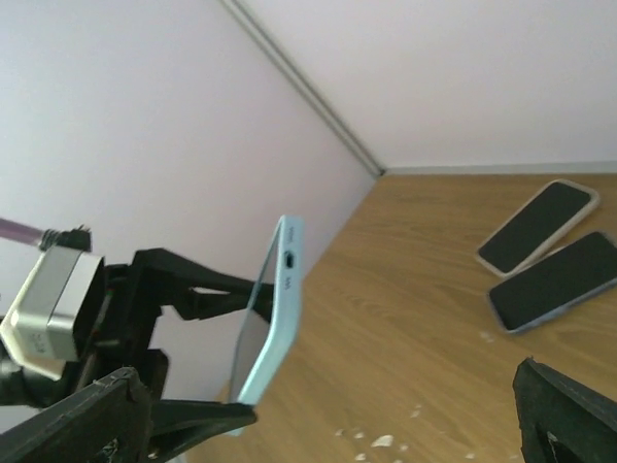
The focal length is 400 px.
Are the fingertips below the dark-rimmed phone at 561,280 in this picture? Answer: yes
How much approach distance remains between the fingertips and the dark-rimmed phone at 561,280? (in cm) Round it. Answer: 31 centimetres
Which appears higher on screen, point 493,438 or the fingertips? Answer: the fingertips
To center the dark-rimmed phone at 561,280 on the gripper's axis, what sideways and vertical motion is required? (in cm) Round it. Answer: 25 centimetres right, 16 centimetres down
